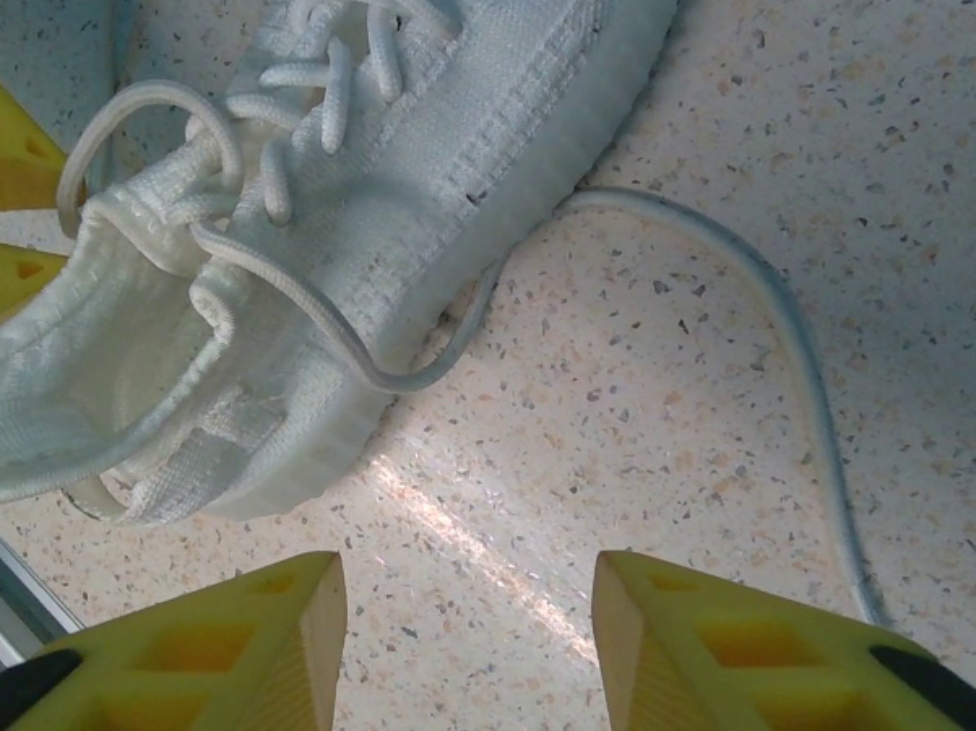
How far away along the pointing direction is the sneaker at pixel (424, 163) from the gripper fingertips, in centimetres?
9

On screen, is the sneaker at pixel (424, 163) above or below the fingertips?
above

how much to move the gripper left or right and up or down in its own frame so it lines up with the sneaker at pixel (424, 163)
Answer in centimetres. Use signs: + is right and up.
-1, 4

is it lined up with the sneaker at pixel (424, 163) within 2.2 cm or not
no

